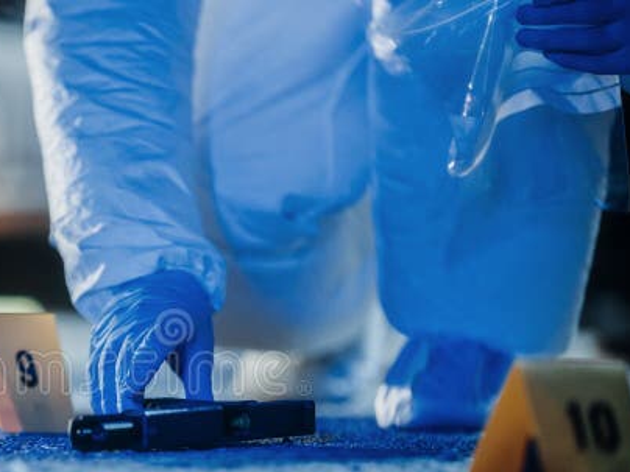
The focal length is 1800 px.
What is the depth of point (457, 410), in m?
1.600
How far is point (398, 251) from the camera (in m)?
1.623
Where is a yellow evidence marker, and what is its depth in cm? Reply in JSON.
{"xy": [568, 436], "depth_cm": 115.3}
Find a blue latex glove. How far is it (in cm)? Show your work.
Pixel: (150, 340)
Edge pixels: (94, 410), (200, 285)
Apparent span = sqrt((200 - 94)^2 + (410 - 285)^2) = 164 px
Physical span: about 13.5 cm
Depth = focal length * physical span / apparent span = 1800 * 13.5 / 164 = 148.2 cm
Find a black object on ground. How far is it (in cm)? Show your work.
Pixel: (194, 424)
Edge pixels: (69, 433), (312, 418)
Apparent span = sqrt((312 - 69)^2 + (433 - 418)^2) = 243 px
Physical span: about 18.9 cm
Depth = focal length * physical span / apparent span = 1800 * 18.9 / 243 = 140.0 cm
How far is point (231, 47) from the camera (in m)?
1.693
